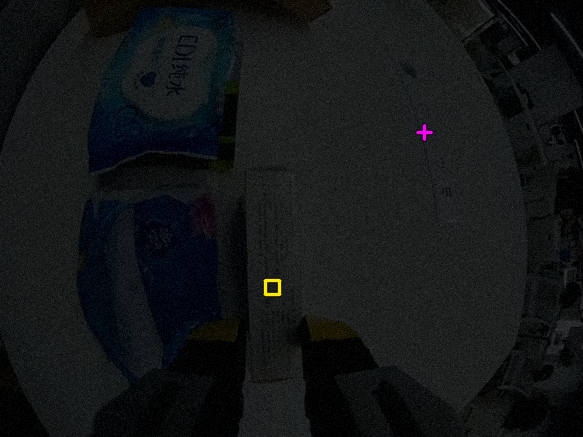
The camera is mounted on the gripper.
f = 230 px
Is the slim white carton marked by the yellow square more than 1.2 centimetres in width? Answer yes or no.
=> Yes.
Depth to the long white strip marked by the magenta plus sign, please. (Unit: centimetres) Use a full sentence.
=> The distance between the camera and the long white strip marked by the magenta plus sign comes out to 23.7 centimetres.
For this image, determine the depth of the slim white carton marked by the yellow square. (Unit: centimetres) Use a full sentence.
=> From the viewpoint of this photo, the slim white carton marked by the yellow square is 10.9 centimetres away.
